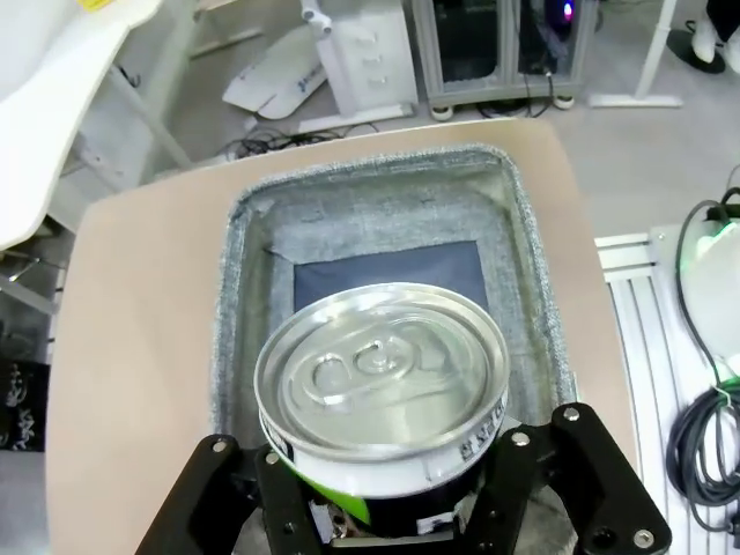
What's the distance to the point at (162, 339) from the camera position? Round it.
15 in.
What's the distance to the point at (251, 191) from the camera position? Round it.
13 in.
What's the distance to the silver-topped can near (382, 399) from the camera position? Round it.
4 in.
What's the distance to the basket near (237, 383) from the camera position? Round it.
11 in.
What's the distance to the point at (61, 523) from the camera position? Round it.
12 in.
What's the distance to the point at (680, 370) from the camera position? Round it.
15 in.
